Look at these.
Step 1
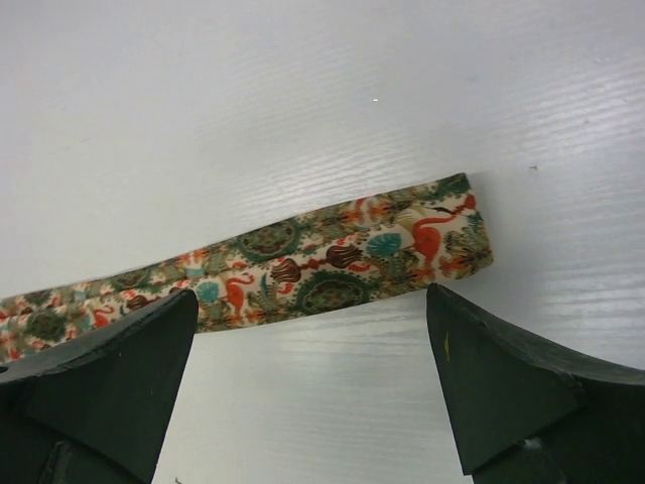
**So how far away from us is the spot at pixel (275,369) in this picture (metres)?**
0.220m

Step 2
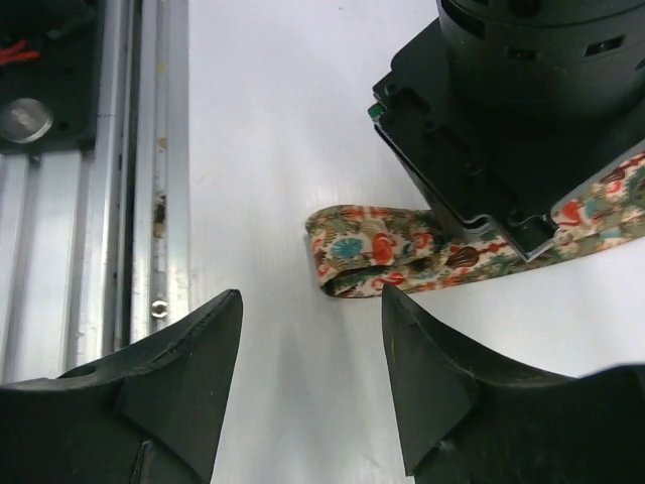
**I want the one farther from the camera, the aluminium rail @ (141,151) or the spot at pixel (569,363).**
the aluminium rail @ (141,151)

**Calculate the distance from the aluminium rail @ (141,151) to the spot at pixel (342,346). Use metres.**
0.166m

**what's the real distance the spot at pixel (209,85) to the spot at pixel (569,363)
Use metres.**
0.267m

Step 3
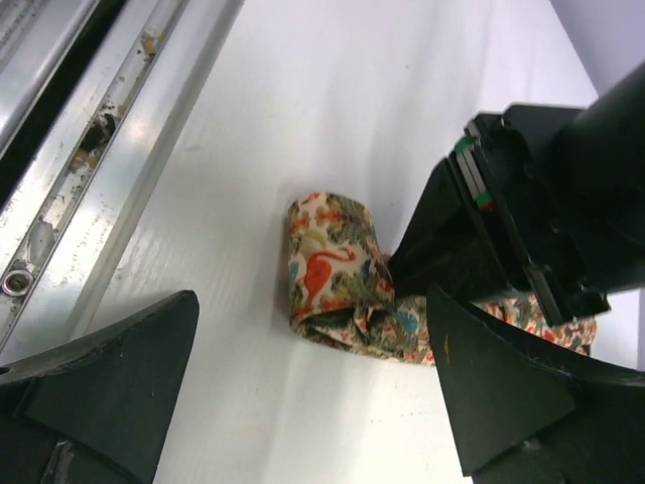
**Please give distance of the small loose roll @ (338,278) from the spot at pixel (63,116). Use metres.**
0.117m

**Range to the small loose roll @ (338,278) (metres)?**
0.161m

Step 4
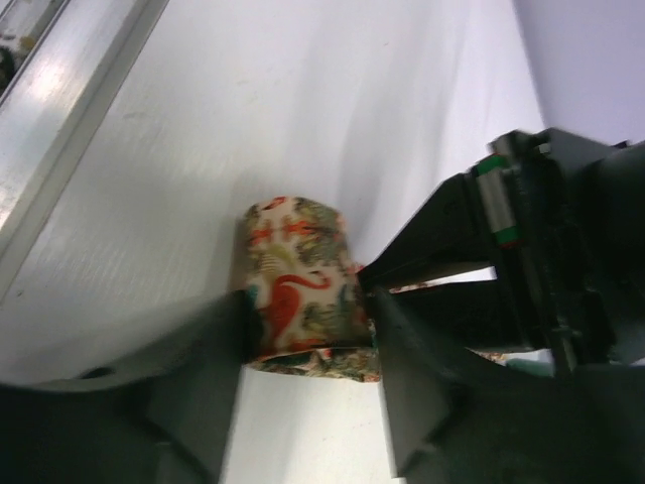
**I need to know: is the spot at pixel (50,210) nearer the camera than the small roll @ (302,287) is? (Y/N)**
Y

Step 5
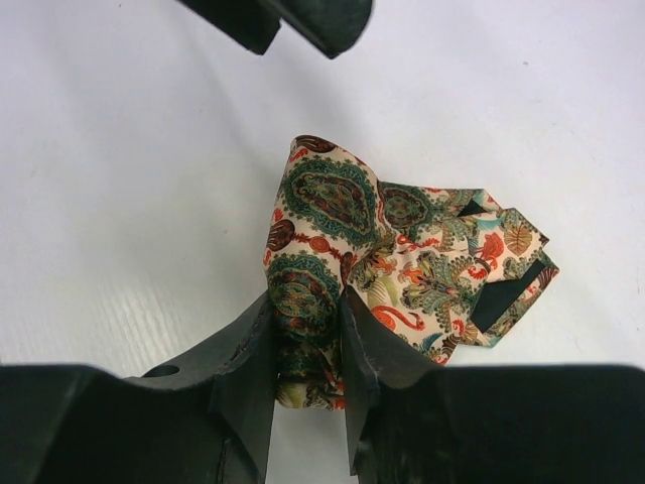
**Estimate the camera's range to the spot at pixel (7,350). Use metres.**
0.169m

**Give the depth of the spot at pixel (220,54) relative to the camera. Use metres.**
0.227m

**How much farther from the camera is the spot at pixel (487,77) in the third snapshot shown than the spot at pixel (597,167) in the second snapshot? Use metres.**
0.232m

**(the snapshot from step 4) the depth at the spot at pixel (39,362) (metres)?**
0.100m

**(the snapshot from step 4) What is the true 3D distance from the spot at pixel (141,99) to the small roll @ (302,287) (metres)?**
0.076m

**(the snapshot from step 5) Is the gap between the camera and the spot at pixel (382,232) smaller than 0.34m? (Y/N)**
Y

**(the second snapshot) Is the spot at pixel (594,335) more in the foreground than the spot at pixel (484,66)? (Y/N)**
N

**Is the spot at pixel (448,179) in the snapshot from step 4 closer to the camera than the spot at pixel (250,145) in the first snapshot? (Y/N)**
Y

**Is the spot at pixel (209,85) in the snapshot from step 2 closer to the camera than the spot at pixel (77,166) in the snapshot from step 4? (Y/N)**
N

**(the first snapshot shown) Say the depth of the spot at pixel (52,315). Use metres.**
0.279m

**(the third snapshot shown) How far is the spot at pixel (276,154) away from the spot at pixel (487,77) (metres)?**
0.239m

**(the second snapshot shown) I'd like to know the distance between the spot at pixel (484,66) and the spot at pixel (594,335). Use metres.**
0.184m

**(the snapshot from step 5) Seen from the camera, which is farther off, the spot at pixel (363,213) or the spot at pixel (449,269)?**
the spot at pixel (449,269)

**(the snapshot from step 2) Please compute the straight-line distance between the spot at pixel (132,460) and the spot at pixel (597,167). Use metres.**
0.123m

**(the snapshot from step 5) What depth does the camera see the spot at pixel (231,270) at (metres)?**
0.186m

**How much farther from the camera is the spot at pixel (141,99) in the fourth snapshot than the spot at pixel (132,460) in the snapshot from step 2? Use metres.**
0.053m

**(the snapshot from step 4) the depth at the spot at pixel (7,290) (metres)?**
0.095m

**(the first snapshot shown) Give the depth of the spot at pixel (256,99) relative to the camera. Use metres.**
0.203m

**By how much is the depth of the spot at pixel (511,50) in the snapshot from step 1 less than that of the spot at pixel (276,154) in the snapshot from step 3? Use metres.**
0.033m

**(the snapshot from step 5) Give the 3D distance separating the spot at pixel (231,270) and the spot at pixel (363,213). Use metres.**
0.078m

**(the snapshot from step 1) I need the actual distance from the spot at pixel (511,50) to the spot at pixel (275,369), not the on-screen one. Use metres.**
0.188m

